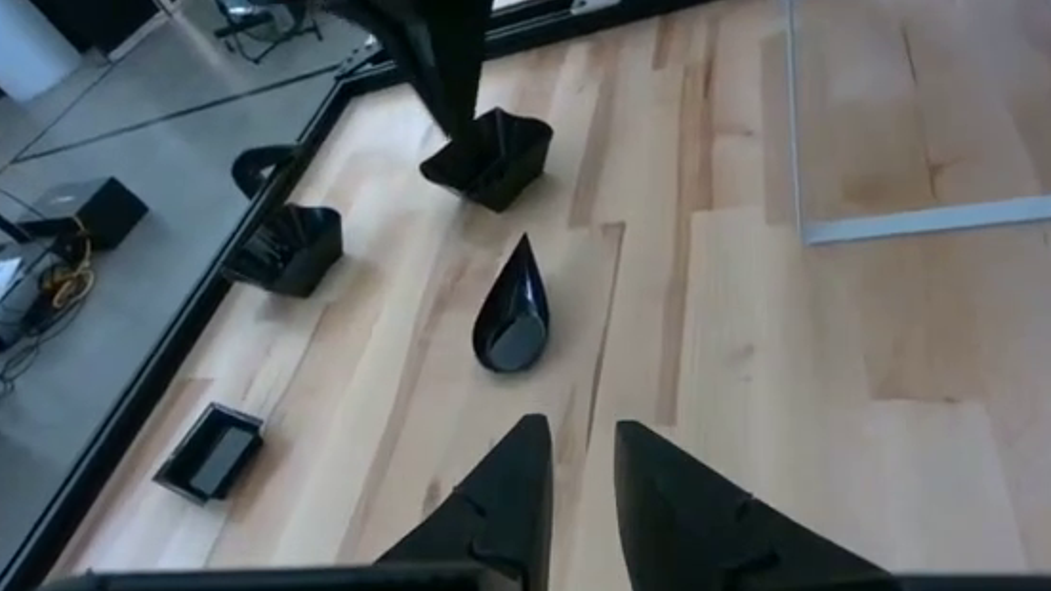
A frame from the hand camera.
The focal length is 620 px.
<question>how long is the black teardrop-shaped mini plate at (514, 319)
[millimetres] A rough figure will do. Write numbers in words.</question>
<answer>Sixty-four millimetres</answer>
<question>Is the black teardrop-shaped mini plate at (514, 319) small enough across to fit a 60 millimetres opening? True or false?</question>
<answer>True</answer>
<question>Estimate the distance between the camera and the black teardrop-shaped mini plate at (514, 319). [millimetres] A rough figure will do. Write numbers in words.</question>
<answer>Three hundred fifty-eight millimetres</answer>
